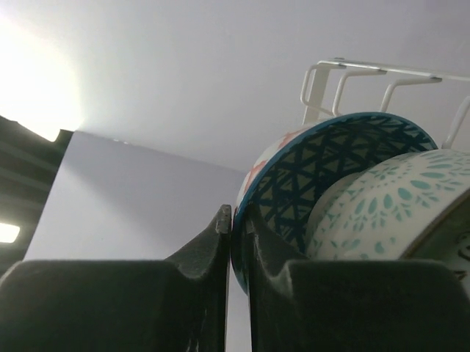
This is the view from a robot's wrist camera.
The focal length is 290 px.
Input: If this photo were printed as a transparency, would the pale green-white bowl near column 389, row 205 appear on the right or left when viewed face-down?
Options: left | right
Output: left
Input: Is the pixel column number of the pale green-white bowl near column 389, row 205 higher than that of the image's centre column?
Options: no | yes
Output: yes
